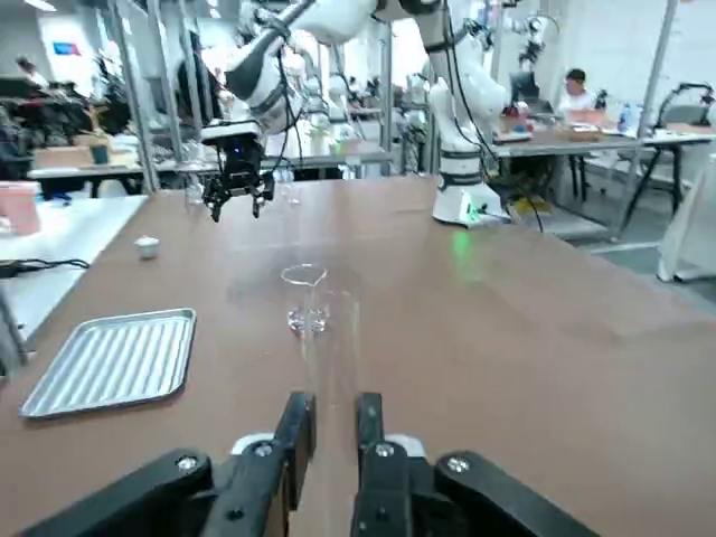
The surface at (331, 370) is 308 millimeters above the table.
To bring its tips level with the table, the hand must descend 287 millimeters.
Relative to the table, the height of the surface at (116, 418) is 0 millimeters.
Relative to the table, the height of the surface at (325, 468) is 277 millimeters.
